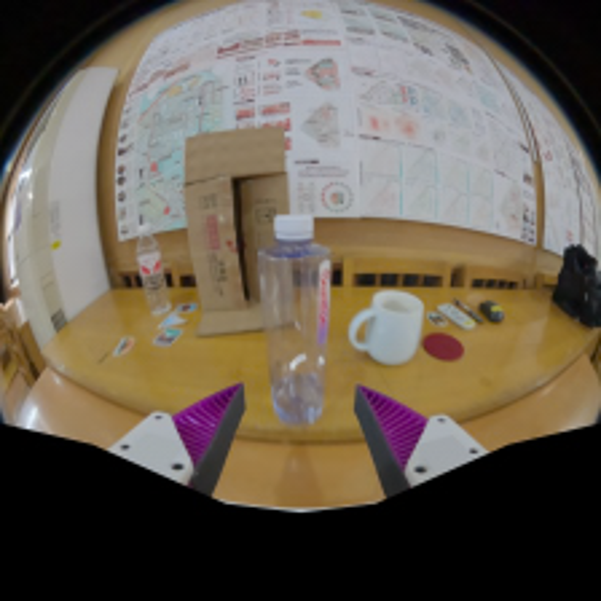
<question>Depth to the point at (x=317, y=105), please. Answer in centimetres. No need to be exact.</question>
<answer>About 48 cm</answer>
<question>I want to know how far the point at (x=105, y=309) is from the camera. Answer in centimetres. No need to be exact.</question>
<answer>About 55 cm</answer>
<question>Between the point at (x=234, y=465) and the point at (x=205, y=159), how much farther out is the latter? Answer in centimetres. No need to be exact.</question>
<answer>About 15 cm</answer>
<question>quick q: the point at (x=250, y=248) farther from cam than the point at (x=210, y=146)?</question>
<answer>Yep</answer>
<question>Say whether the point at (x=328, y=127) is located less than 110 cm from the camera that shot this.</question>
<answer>Yep</answer>
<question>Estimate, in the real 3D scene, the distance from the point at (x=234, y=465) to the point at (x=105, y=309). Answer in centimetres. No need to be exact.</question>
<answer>About 64 cm</answer>
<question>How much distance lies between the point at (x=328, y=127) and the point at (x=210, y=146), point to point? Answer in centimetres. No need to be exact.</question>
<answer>About 33 cm</answer>
